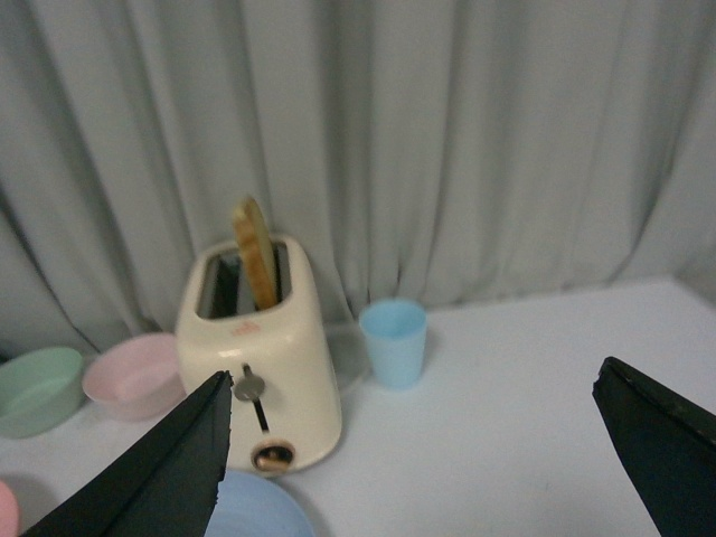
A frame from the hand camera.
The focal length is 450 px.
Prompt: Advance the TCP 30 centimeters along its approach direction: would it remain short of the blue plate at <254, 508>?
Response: No.

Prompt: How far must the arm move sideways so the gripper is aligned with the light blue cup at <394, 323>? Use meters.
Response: Right 0.033 meters.

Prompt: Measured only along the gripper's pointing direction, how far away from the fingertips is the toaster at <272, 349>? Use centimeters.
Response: 20.9 centimeters.

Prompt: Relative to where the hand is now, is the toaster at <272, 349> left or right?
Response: Left.

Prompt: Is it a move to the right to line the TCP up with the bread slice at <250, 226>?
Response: No.

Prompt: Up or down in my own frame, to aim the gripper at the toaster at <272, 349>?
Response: Down.

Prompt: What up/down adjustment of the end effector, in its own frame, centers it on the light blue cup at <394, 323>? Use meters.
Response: Down 0.246 meters.

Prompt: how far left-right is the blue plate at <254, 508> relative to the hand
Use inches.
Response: Left 3.9 inches.

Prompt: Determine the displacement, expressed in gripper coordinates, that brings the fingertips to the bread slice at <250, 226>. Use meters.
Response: Left 0.107 meters; down 0.095 meters; forward 0.295 meters.

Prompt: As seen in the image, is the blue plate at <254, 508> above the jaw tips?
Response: No.

